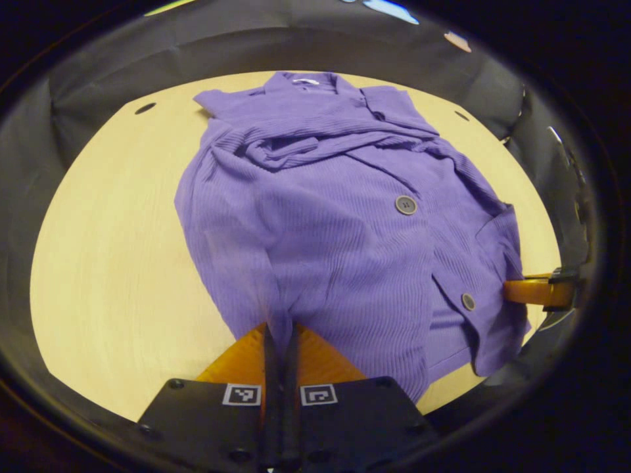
### Calculate the distance from the table @ [110, 263] to the purple garment @ [334, 223]. A rough figure will do.
about 247 mm

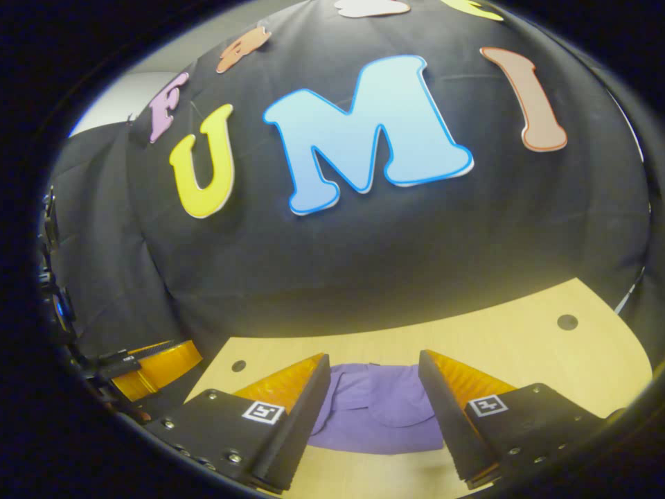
### Calculate the distance from the purple garment @ [379, 409] to the spot at pixel [530, 361]. A rough figure will do.
about 291 mm

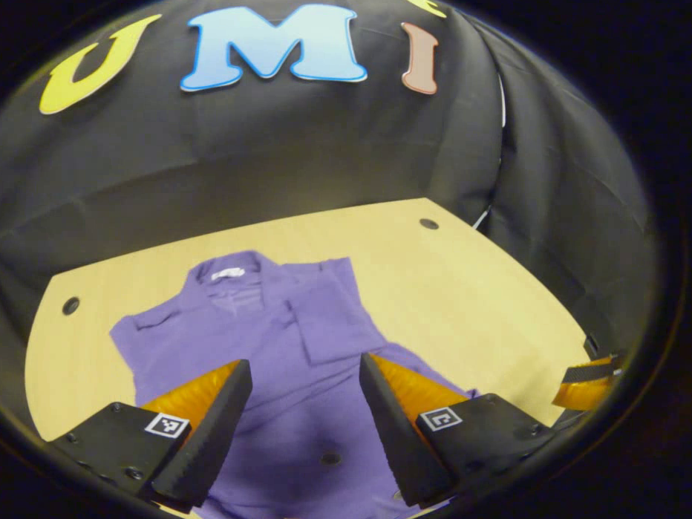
### Calculate the distance from the spot at pixel [440, 247] to the tabletop @ [455, 288]. A rough figure will do.
about 140 mm

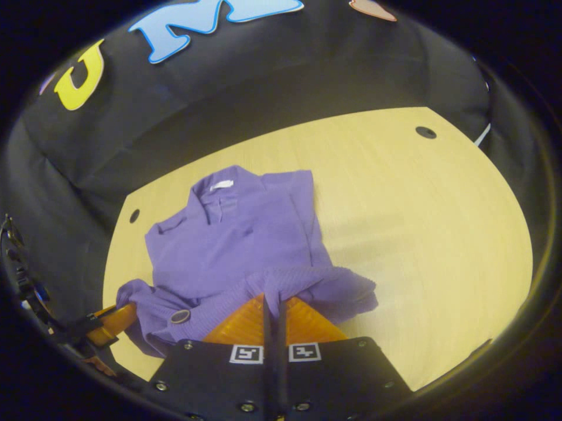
### Calculate the distance from the spot at pixel [281, 317] to the table @ [425, 234]. A rough figure will do.
about 237 mm

